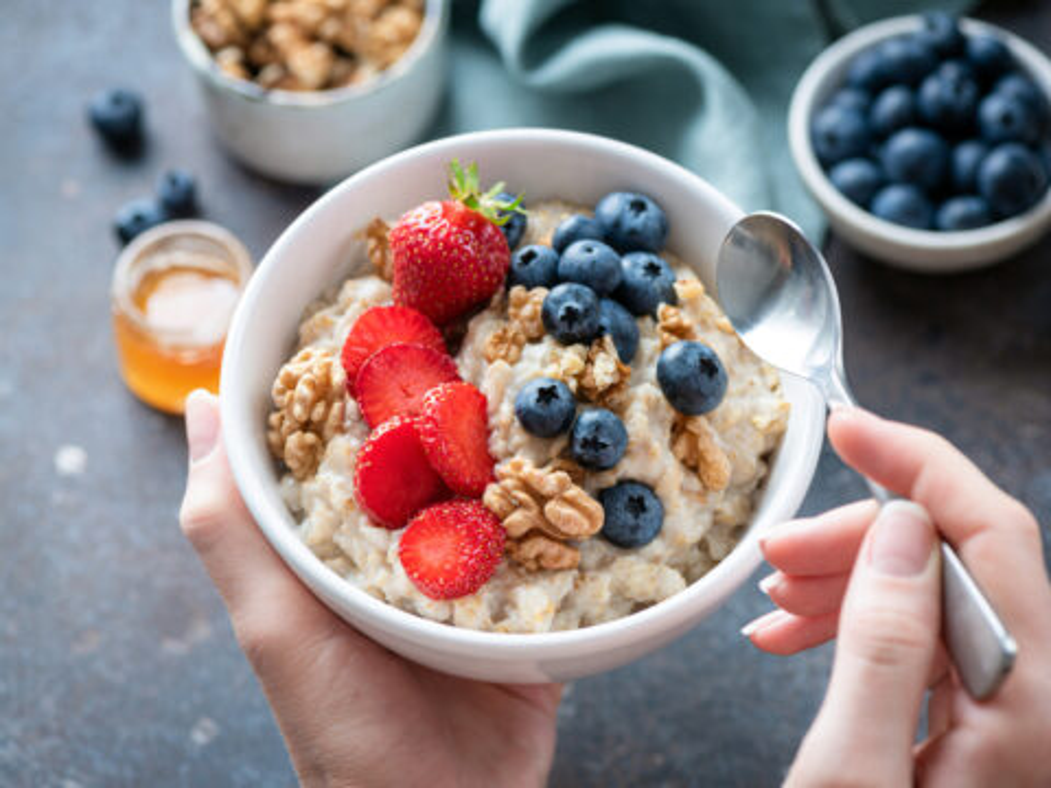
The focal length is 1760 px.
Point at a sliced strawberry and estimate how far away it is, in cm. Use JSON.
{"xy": [458, 436], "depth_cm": 40.3}
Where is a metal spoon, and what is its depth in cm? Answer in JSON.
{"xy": [813, 349], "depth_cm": 41.9}
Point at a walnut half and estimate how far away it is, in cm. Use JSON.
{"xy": [307, 410], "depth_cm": 41.6}
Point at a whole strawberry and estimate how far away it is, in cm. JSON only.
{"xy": [452, 248], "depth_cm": 41.5}
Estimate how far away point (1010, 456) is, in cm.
55.5
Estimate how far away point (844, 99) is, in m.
0.580
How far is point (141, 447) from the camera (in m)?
0.570
